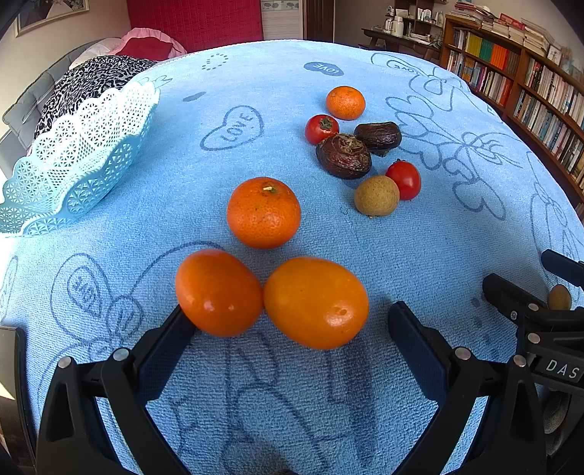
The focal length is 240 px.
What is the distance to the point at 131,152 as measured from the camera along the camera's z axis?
0.137 metres

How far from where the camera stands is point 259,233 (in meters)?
0.114

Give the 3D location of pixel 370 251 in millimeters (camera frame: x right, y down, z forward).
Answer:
(45, 8, 129)

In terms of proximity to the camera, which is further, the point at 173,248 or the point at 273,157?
the point at 273,157

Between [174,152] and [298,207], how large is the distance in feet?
0.473

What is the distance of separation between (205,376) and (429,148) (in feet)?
0.826

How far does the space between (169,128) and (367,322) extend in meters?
0.261

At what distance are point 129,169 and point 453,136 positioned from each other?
0.351 meters

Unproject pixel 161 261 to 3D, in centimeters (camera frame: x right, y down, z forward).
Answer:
(-7.8, 1.4, 12.5)

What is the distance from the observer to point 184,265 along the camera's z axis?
0.303 ft

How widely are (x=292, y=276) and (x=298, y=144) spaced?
0.442ft

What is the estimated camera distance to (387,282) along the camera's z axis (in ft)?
0.385

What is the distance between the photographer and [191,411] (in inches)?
3.04

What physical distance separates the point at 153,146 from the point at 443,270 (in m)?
0.270

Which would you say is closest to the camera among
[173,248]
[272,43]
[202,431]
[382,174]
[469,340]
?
[202,431]

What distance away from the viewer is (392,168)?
5.72 inches

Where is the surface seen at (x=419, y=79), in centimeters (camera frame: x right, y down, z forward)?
(23.0, -28.4, 30.7)

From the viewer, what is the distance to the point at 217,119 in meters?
0.216

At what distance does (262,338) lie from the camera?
10.1 centimetres

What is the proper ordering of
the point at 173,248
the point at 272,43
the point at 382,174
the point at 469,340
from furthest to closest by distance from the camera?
1. the point at 272,43
2. the point at 382,174
3. the point at 173,248
4. the point at 469,340

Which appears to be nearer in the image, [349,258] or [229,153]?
[349,258]

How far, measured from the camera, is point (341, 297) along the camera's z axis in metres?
0.085
